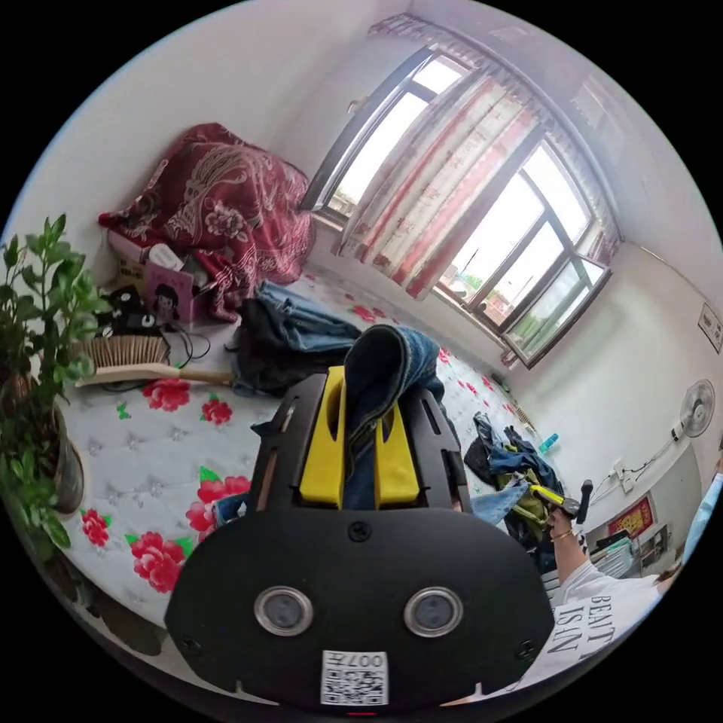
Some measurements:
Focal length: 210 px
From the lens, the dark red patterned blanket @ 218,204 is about 0.51 meters away.
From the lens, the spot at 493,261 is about 1.92 meters away.
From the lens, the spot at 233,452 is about 0.47 meters away.
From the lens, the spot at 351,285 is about 1.80 meters away.
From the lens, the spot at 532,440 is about 1.74 meters away.
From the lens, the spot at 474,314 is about 2.28 meters away.
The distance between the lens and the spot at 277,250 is 0.99 meters.
